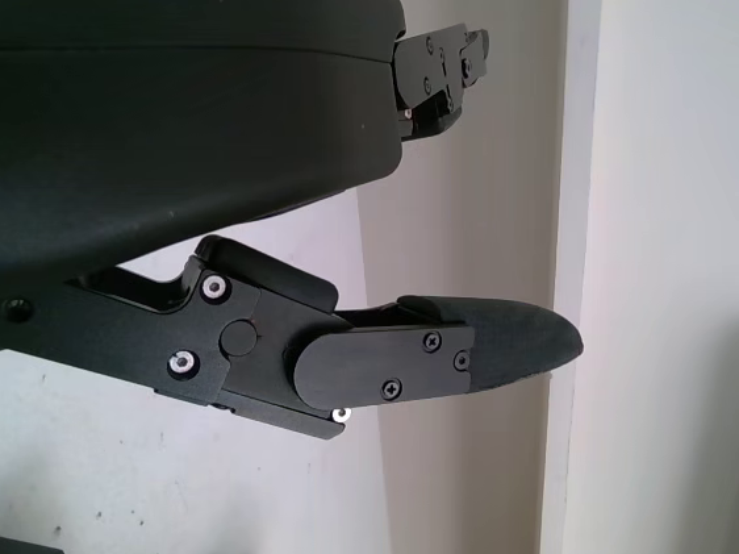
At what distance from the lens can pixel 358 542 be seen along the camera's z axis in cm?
63.7

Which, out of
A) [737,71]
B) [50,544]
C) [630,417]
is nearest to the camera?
[50,544]

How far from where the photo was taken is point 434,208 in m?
0.529

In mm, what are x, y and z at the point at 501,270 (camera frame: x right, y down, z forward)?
(134, -7, 526)

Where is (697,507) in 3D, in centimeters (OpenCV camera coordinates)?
(34.7, 24.3, 54.8)

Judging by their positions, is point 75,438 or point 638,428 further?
point 638,428

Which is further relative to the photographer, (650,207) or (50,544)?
(650,207)

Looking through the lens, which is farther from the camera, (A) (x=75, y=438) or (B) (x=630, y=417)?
(B) (x=630, y=417)

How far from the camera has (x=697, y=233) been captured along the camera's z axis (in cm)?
45.7

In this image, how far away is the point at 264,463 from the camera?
41.5 centimetres

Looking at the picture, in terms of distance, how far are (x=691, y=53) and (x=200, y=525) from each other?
1.659 feet

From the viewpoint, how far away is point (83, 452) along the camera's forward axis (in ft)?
0.775

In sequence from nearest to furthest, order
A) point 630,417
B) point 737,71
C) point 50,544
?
point 50,544, point 737,71, point 630,417

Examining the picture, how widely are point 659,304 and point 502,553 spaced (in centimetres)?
38.8

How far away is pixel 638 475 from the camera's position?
1.820ft

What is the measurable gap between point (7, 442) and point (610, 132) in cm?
47.2

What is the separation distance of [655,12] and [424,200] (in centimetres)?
24.5

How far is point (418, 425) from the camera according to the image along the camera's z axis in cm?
64.7

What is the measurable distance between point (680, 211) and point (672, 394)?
0.607ft

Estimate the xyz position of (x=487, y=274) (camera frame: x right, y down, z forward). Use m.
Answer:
(0.121, -0.003, 0.534)

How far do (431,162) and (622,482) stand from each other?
402 millimetres

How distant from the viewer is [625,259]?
1.581 feet

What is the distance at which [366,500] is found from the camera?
662 millimetres
